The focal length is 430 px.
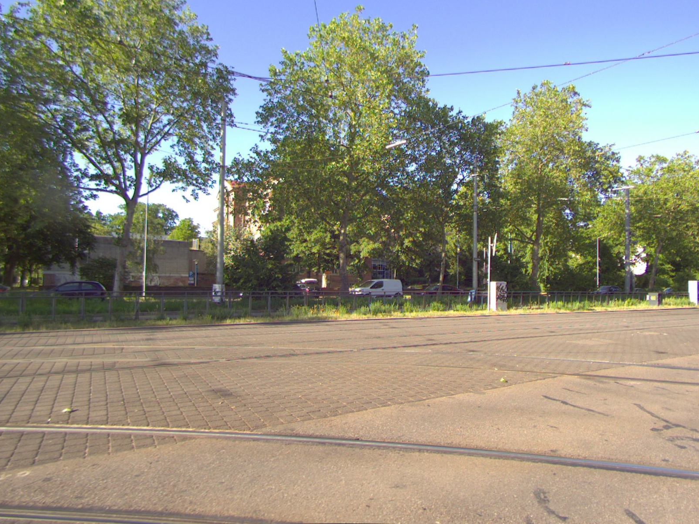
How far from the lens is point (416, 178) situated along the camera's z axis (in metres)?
36.9

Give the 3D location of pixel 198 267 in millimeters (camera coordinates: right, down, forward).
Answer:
(-23268, 759, 66103)

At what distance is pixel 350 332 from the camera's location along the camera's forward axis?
1068cm

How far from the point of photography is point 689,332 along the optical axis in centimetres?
1182

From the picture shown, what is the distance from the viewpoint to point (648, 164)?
5069 centimetres

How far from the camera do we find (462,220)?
36.7 metres

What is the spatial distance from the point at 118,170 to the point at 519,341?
23753mm

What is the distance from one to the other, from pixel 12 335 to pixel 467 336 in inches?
403

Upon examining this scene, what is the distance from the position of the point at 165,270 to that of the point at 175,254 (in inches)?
95.8

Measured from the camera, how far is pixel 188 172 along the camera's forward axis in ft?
92.6

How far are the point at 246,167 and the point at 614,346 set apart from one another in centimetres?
2377

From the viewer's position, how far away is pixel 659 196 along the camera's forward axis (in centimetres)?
4937

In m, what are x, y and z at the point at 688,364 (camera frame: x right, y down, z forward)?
(5.92, 1.73, 7.57)

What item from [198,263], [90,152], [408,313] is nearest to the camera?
[408,313]

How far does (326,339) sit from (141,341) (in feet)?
12.5

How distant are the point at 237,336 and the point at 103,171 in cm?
1855

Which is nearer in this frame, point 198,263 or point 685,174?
point 685,174

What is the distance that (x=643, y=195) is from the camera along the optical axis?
4858 cm

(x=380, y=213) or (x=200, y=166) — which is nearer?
(x=200, y=166)

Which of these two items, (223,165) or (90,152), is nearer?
(90,152)

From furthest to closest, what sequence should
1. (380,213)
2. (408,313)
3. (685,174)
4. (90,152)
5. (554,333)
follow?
(685,174) → (380,213) → (90,152) → (408,313) → (554,333)

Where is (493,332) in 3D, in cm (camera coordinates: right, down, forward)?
(379, 178, 1135)

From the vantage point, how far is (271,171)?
26.6 meters
